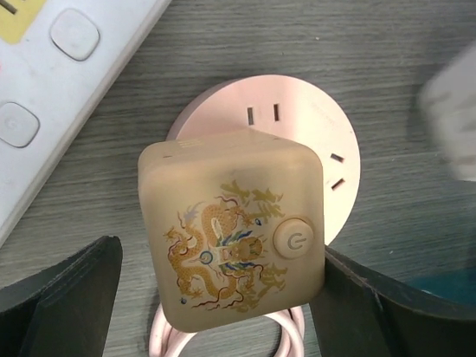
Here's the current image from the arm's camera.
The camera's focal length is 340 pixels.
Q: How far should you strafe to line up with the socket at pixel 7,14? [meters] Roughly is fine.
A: The TCP must translate sideways to align with the socket at pixel 7,14, by 0.07 meters left.
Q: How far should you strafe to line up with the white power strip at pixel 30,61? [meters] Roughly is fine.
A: The TCP must translate sideways to align with the white power strip at pixel 30,61, by 0.07 meters left.
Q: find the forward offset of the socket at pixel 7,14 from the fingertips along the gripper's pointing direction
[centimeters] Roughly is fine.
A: The forward distance from the fingertips along the gripper's pointing direction to the socket at pixel 7,14 is 5 centimeters.
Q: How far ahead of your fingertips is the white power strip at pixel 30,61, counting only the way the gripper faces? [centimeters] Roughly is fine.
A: The white power strip at pixel 30,61 lies ahead of the gripper tips, along the gripper axis, by 4 centimeters.
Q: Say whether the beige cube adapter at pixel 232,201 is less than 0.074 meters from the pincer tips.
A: yes
